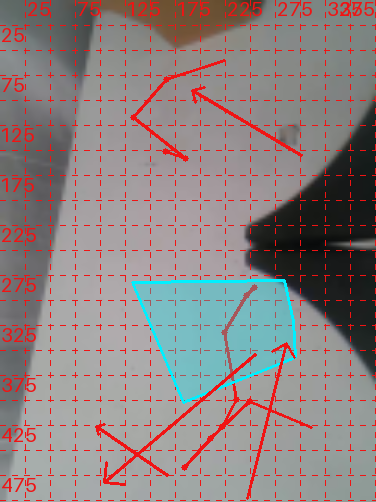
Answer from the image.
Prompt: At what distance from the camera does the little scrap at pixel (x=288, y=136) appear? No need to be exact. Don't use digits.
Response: three hundred sixty-four millimetres

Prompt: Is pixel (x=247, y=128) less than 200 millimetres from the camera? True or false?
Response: false

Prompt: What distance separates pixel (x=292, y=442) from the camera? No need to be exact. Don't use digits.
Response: three hundred twenty-one millimetres

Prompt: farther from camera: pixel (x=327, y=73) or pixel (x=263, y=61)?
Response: pixel (x=263, y=61)

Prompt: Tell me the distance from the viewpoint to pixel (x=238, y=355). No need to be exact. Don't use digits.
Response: three hundred seventy-two millimetres

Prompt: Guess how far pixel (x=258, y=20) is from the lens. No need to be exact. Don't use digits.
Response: four hundred fourteen millimetres

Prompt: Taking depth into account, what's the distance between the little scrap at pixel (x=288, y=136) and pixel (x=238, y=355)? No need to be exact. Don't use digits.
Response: two hundred twelve millimetres

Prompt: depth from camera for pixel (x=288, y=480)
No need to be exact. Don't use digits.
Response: three hundred eighteen millimetres

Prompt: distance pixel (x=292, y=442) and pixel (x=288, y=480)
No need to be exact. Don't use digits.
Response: thirty millimetres

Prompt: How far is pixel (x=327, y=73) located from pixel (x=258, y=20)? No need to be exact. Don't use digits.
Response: one hundred twenty-three millimetres

